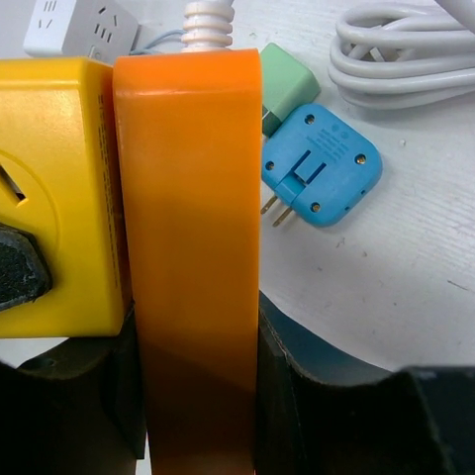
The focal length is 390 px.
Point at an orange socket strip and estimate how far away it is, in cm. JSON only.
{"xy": [187, 108], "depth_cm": 7.7}
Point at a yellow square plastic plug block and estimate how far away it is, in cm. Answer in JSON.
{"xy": [9, 138], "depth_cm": 7.0}
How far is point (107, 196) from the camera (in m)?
0.079
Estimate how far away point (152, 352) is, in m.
0.096
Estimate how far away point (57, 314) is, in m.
0.084
